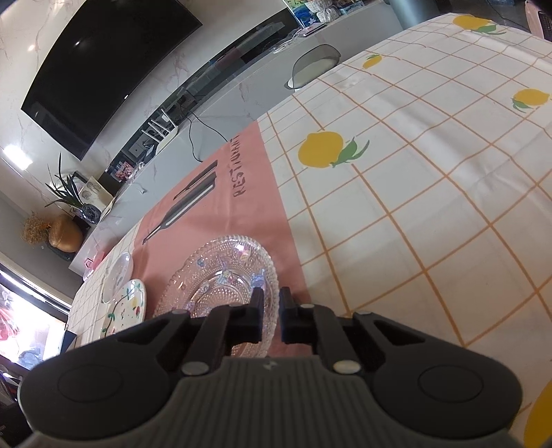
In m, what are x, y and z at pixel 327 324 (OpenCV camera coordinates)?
(0.019, 0.031, 0.081)

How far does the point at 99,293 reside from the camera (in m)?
0.430

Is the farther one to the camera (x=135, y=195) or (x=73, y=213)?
(x=73, y=213)

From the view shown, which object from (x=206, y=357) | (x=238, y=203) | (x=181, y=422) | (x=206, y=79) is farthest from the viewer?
(x=206, y=79)

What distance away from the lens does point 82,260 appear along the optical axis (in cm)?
177.7

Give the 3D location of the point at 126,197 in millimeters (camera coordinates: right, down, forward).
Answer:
(-938, -221, 1470)

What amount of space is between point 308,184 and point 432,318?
0.487ft

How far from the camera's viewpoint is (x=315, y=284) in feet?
0.524

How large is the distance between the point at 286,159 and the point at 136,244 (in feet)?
1.009

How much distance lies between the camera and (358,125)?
219mm

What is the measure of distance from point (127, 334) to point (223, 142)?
4.548 feet

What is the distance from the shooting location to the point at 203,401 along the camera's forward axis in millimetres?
44

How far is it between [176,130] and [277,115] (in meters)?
1.191

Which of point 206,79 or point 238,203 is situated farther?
point 206,79

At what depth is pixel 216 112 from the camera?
1212mm

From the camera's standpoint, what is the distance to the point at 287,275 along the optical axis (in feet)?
0.578

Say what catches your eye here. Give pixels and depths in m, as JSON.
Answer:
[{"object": "lemon-print tablecloth", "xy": [414, 207], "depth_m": 0.143}]

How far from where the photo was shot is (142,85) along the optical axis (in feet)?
3.995
